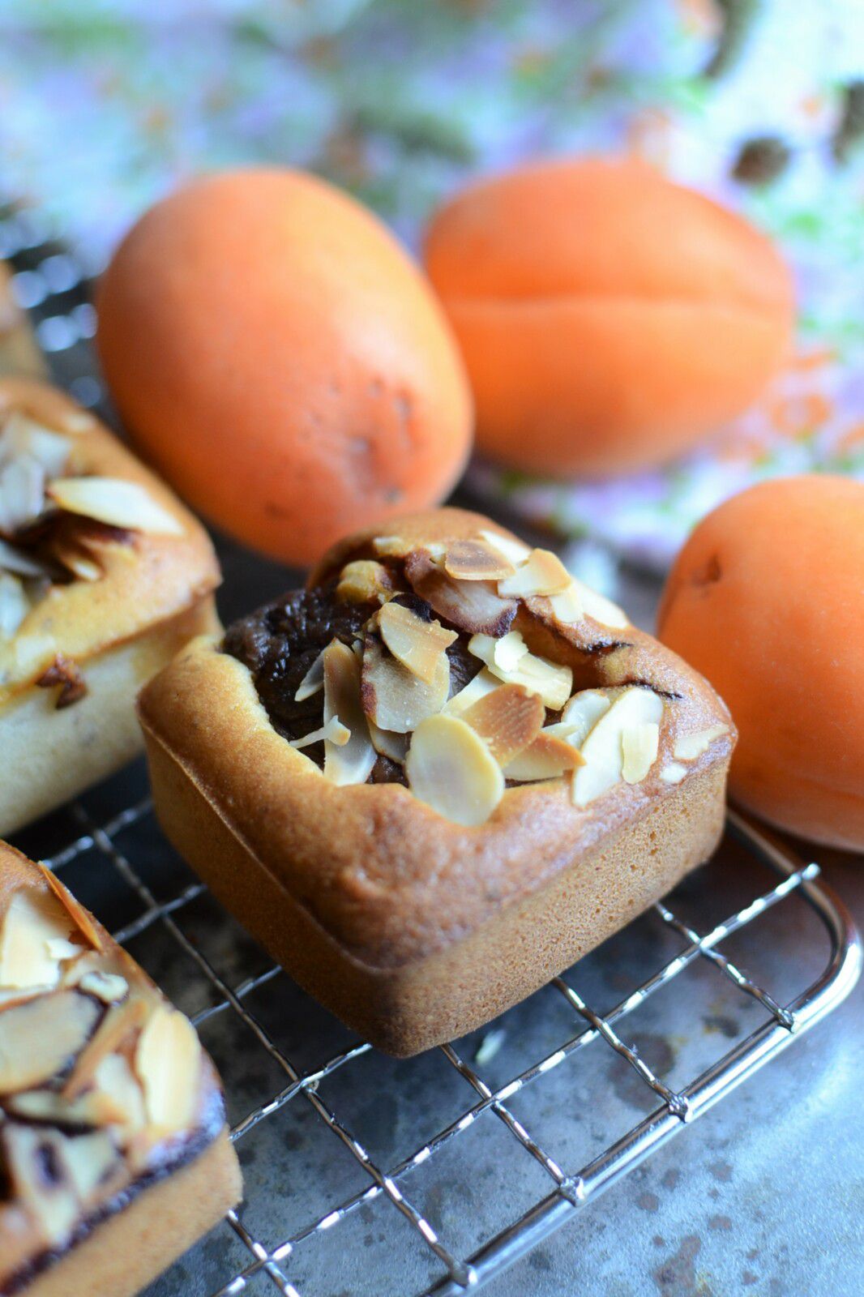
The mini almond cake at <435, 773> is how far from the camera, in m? 0.192 metres.
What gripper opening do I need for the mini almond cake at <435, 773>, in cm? 5.9 centimetres.
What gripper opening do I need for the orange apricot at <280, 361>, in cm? 4.6 centimetres.
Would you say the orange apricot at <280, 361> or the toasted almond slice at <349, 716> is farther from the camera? The orange apricot.
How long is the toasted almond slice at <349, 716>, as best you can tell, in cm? 1.6 centimetres.
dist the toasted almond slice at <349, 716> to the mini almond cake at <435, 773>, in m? 0.013 metres.
